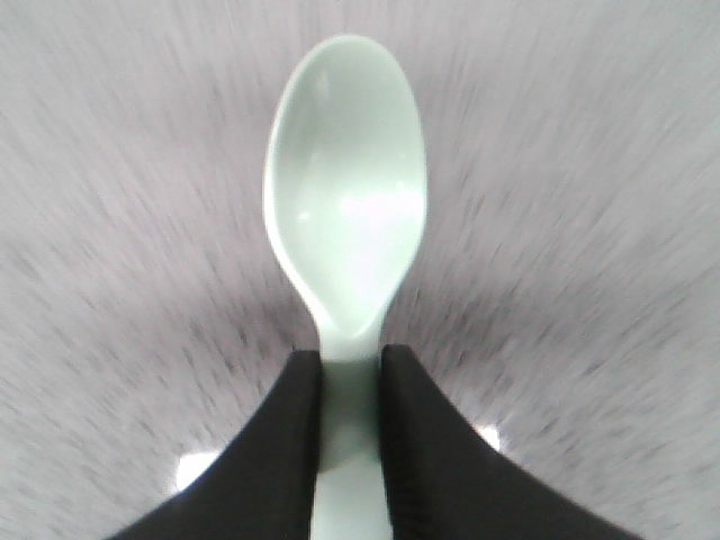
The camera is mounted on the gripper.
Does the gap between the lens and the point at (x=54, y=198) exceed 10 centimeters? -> yes
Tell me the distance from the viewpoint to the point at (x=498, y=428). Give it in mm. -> 229 millimeters
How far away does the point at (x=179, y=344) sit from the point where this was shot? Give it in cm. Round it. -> 24 centimeters
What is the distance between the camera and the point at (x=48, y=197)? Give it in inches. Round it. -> 10 inches
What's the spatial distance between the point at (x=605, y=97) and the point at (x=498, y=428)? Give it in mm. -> 150 millimeters
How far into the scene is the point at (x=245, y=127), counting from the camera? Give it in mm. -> 249 millimeters
